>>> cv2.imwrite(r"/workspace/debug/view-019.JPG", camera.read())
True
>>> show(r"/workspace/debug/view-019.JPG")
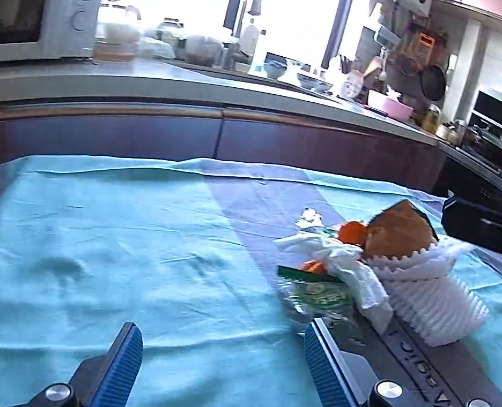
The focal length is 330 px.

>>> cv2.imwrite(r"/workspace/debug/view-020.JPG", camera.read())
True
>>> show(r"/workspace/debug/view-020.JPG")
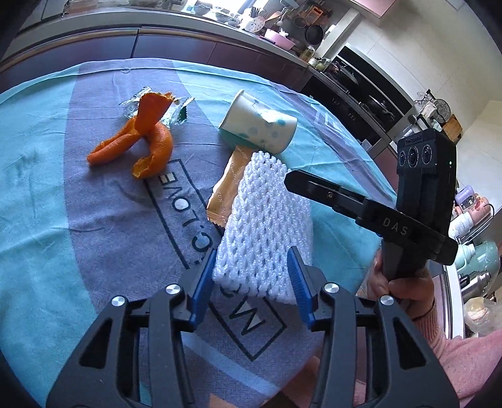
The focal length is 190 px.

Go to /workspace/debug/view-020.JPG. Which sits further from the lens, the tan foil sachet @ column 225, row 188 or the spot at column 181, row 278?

the tan foil sachet @ column 225, row 188

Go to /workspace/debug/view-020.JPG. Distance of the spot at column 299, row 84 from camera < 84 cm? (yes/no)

no

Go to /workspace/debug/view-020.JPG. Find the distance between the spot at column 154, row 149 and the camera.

12 cm

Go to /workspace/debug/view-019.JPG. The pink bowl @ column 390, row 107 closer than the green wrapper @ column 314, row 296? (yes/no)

no

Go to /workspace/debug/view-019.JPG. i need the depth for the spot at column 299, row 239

26 cm

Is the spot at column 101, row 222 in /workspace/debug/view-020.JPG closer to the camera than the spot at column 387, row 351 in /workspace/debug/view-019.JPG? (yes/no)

yes

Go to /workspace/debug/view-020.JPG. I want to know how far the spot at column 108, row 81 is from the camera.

16 cm

